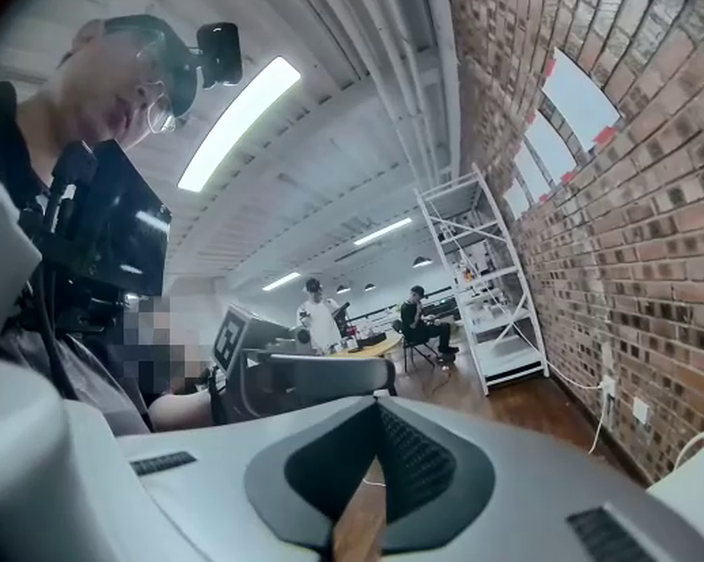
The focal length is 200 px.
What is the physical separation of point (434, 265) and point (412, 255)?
50.8cm

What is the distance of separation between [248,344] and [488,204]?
2200 millimetres

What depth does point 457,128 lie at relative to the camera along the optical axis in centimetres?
151.5

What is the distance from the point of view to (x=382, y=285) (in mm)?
4390

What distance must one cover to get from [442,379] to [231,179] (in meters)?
3.33

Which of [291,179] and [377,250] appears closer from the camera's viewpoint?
[291,179]

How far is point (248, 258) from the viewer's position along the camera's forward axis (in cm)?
421.5

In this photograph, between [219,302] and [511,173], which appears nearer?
[511,173]

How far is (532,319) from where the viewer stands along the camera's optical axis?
4.132 ft

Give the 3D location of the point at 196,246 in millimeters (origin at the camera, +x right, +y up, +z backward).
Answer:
(-2493, 563, -2921)

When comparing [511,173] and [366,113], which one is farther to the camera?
[366,113]

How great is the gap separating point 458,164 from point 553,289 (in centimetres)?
189.5

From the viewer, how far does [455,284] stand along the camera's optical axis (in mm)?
1561

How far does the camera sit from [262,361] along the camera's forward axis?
0.541 feet

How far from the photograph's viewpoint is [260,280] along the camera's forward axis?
4.92m

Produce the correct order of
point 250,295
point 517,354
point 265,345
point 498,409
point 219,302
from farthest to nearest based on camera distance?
point 250,295 → point 219,302 → point 517,354 → point 498,409 → point 265,345

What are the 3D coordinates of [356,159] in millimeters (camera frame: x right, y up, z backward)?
(34, 1573, -2457)

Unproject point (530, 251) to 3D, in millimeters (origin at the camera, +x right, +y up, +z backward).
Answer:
(1207, 214, -1093)

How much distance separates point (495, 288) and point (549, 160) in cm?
225.0

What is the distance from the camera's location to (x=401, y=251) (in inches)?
169.66

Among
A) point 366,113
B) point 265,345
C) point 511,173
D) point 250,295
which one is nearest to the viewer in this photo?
point 265,345

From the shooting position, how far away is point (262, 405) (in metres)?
0.16

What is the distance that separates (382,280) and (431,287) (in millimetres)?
1060
